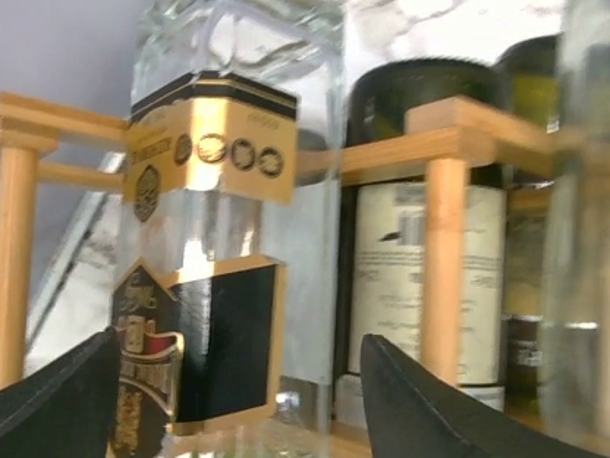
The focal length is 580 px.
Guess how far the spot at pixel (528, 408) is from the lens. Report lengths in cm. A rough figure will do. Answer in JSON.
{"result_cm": 28}
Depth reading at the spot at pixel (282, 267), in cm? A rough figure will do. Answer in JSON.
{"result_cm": 19}
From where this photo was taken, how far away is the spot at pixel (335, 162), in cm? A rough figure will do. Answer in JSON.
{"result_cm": 21}
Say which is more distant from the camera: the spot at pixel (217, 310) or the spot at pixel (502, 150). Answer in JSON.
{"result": "spot at pixel (502, 150)"}
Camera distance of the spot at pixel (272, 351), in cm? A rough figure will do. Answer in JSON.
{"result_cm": 18}
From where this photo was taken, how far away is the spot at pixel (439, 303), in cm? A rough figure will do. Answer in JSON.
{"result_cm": 18}
